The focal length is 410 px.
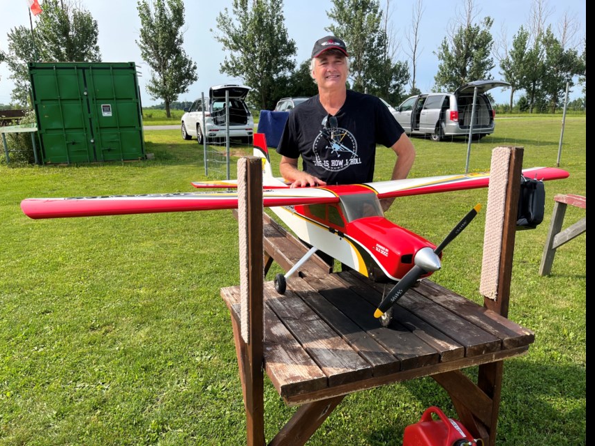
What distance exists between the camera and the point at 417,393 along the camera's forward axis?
324 cm

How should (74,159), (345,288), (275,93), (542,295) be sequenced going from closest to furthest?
(345,288) < (542,295) < (74,159) < (275,93)

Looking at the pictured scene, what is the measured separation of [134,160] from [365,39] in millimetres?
34435

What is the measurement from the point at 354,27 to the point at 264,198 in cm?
4383

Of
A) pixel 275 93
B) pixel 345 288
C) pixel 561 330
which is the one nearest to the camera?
pixel 345 288

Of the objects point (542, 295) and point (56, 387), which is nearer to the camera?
point (56, 387)

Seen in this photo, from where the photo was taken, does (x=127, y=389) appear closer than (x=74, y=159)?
Yes

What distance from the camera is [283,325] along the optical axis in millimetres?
2261

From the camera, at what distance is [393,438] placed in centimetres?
279

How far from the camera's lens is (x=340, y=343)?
2.06m

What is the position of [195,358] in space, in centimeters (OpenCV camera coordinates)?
(-91, 121, 362)

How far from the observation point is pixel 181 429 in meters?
2.83

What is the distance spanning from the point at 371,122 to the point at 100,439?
2956 mm

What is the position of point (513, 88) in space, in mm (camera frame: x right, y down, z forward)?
(24870, -15504, 47675)

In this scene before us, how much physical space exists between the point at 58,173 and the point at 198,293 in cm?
958

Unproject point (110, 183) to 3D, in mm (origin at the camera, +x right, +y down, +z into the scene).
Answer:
(-4976, -1048, 10754)

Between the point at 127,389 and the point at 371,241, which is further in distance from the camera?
the point at 127,389

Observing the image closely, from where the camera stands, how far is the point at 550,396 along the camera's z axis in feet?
10.3

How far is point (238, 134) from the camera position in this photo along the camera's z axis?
16.3m

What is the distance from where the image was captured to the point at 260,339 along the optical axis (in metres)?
1.91

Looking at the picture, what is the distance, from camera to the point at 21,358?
11.7ft

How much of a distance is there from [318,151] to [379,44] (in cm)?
4441

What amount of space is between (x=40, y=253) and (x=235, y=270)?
3.06 metres
